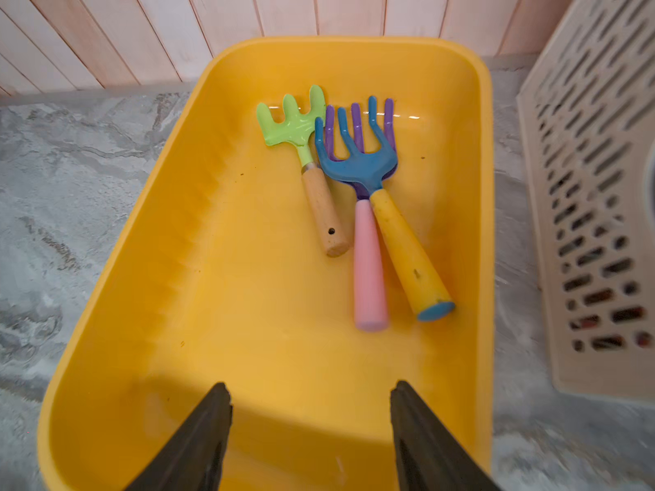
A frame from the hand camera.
Query: Is the surface at <595, 370> in excess of 0.1 m from the lens?
Result: Yes.
Query: please estimate depth for the surface at <44, 305>
Use metres.
Result: 0.268 m.
Query: Would you say the surface at <560, 429> is behind the surface at <111, 231>, depth-wise, from the camera's view?
Result: No.
Query: From where the camera stands, is the surface at <14, 349> or the surface at <71, 441> closer?
Result: The surface at <71, 441>.
Query: Can you tell how far the surface at <414, 345> is from the camera in metres?
Result: 0.217 m.
Query: Now find how far the surface at <560, 429> is from the surface at <71, 441>. Use metres.
Result: 0.307 m.
Query: How far from the surface at <111, 231> is the surface at <14, 349> in metres?
Result: 0.136 m.
